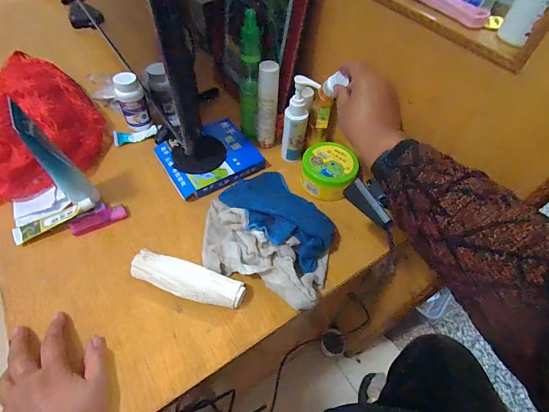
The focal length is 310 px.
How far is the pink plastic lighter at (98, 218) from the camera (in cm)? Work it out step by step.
Edges: (70, 230), (126, 209)
True size ≈ 9.5 cm
Size in the image = √((126 − 70)² + (230 − 209)²) = 60 px
Distance from the camera = focal length × true size ÷ size in the image = 310 × 9.5 ÷ 60 = 49.1 cm
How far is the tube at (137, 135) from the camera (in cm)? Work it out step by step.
Edges: (113, 136), (160, 128)
True size ≈ 9.5 cm
Size in the image = √((160 − 113)² + (136 − 128)²) = 48 px
Distance from the camera = focal length × true size ÷ size in the image = 310 × 9.5 ÷ 48 = 61.4 cm
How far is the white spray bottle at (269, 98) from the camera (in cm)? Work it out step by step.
Edges: (269, 60), (265, 147)
True size ≈ 15.9 cm
Size in the image = √((269 − 265)² + (147 − 60)²) = 87 px
Distance from the camera = focal length × true size ÷ size in the image = 310 × 15.9 ÷ 87 = 56.7 cm
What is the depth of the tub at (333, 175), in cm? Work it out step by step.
Edges: (329, 141), (329, 201)
True size ≈ 10.5 cm
Size in the image = 201 − 141 = 60 px
Distance from the camera = focal length × true size ÷ size in the image = 310 × 10.5 ÷ 60 = 54.2 cm
